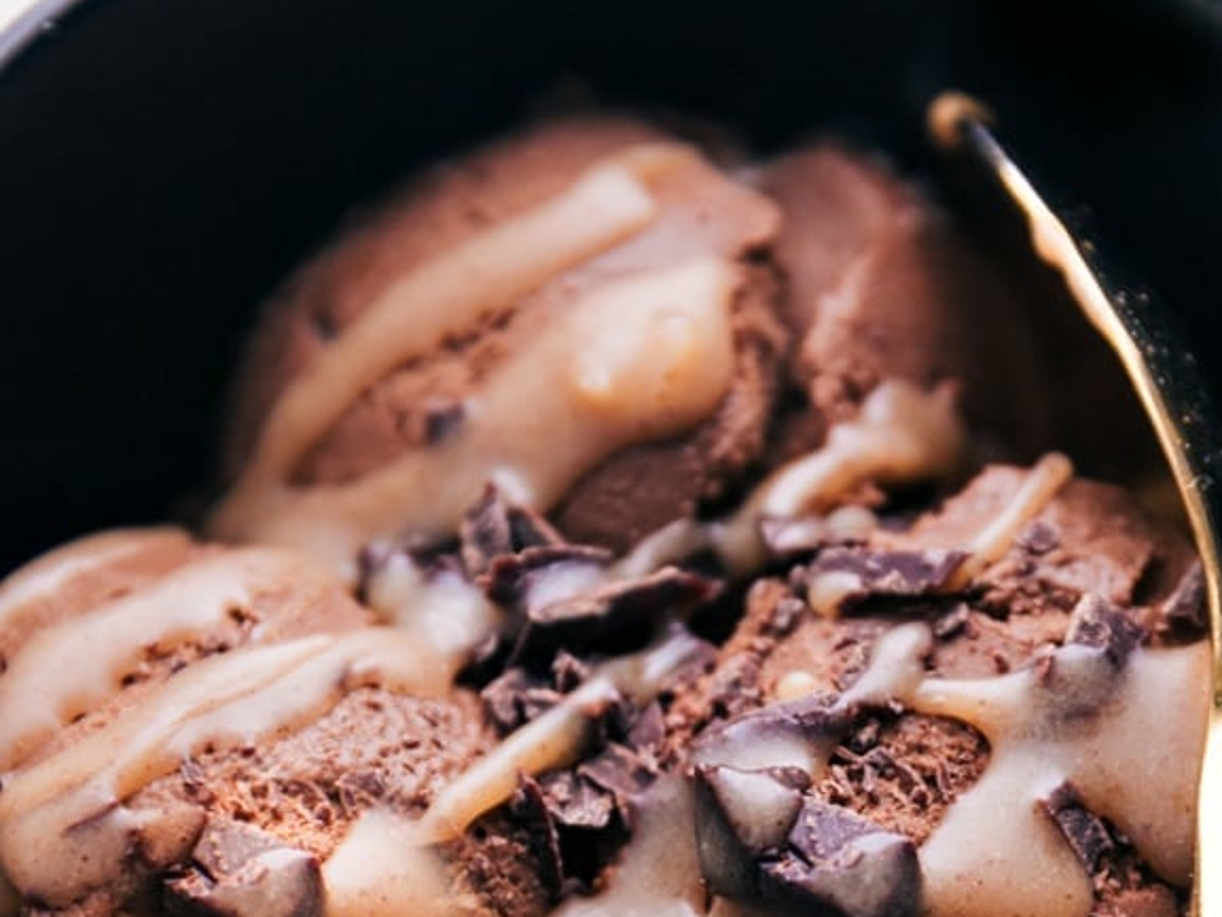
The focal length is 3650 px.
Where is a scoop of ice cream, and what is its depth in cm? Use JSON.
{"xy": [600, 339], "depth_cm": 25.4}
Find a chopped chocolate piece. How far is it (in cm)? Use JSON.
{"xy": [602, 606], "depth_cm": 24.5}
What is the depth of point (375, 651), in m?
0.245
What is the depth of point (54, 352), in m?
0.269
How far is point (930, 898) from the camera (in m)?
0.231
